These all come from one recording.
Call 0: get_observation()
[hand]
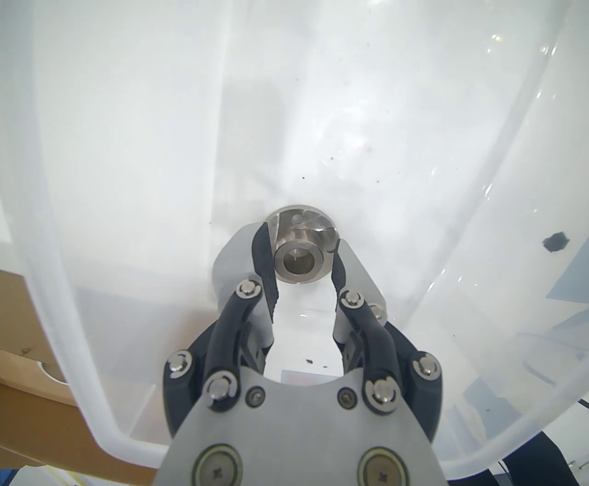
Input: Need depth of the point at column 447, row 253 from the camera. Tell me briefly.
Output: Roughly 16.2 centimeters from the viewpoint.
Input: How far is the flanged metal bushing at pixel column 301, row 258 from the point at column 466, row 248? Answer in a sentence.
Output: That's roughly 12.6 centimeters.
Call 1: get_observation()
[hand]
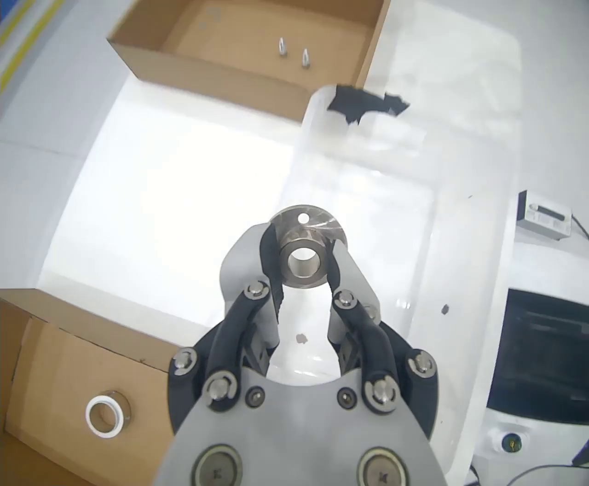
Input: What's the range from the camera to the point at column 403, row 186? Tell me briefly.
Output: 28.8 centimeters.
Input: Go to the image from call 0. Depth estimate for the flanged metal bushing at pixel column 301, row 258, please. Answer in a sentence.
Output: I'd say 14.2 centimeters.
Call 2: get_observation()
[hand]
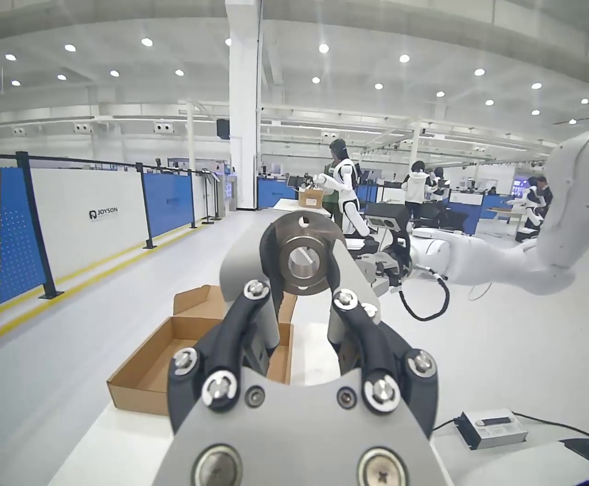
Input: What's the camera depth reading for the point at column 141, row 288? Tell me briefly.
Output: Approximately 199.1 centimeters.
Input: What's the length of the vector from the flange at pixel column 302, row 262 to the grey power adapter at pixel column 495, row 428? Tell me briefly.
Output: About 121.8 centimeters apart.
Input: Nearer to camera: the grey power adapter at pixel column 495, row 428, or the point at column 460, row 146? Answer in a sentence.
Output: The grey power adapter at pixel column 495, row 428 is nearer the lens.
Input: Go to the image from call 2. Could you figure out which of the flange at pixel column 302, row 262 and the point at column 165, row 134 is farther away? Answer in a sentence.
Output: I'd go with the point at column 165, row 134.
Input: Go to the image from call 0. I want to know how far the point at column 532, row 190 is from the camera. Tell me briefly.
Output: Depth: 13.9 centimeters.
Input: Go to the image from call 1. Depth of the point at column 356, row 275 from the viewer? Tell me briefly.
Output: Roughly 10.6 centimeters.
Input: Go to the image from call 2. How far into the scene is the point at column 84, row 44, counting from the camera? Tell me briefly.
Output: Roughly 350.0 centimeters.
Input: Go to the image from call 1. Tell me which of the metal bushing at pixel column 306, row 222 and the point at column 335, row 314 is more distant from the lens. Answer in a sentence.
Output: The metal bushing at pixel column 306, row 222 is further.
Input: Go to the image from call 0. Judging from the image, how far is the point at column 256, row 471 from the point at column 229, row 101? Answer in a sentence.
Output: They're about 14.9 centimeters apart.
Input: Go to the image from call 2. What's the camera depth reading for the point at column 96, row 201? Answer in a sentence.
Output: I'd estimate 208.8 centimeters.
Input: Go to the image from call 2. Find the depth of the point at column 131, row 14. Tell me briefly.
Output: Around 307.4 centimeters.
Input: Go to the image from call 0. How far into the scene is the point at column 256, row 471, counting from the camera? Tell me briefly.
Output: Approximately 4.5 centimeters.
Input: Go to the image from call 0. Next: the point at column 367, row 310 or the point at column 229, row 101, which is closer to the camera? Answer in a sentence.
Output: That would be the point at column 367, row 310.
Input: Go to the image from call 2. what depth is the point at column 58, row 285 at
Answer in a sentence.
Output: I'd estimate 181.4 centimeters.
